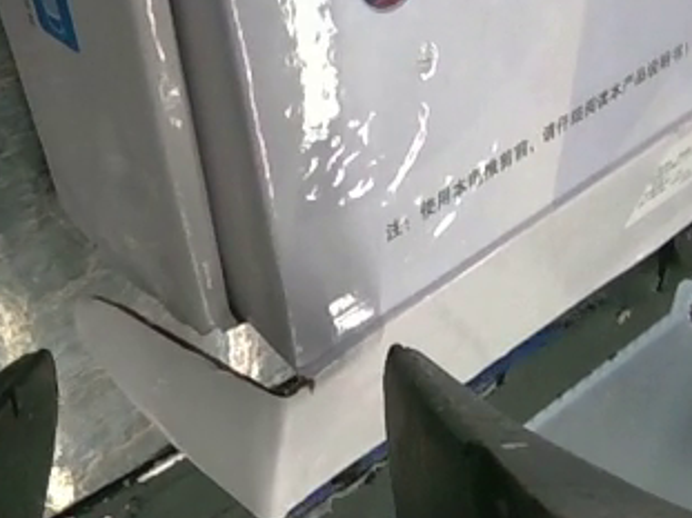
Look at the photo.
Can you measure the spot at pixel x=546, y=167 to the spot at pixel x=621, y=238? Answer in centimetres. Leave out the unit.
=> 5.1
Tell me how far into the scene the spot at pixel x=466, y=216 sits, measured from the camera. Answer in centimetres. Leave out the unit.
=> 16.4
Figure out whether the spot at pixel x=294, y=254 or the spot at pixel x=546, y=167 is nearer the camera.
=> spot at pixel x=294, y=254
